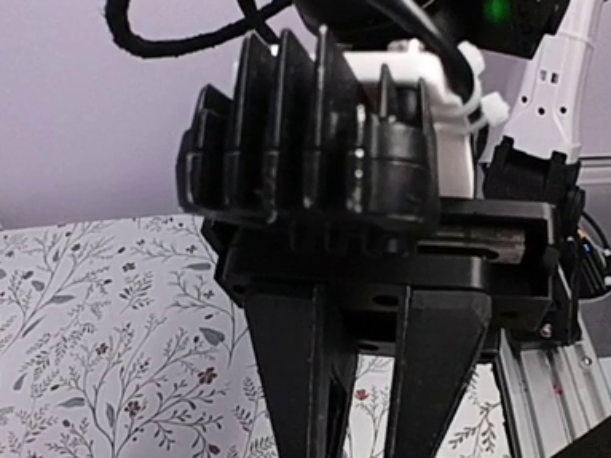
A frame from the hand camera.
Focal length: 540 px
**For my depth test, please say which of point column 508, row 144 and point column 605, row 153 is the farther object.**
point column 605, row 153

**what is distance between point column 404, row 366 and point column 166, row 77
(Unit: cm)**
59.2 cm

**Find the depth of point column 404, row 366. (Unit: cm)**
12.6 cm

**Distance from camera: which is greater, point column 31, row 412 or point column 166, row 77?**
point column 166, row 77

**I want to know how far point column 508, row 144 is from point column 31, row 412. (Unit: cm)**
50.1 cm

**What distance is there between point column 576, row 270 and point column 605, row 153 in cm?**
26.3 cm

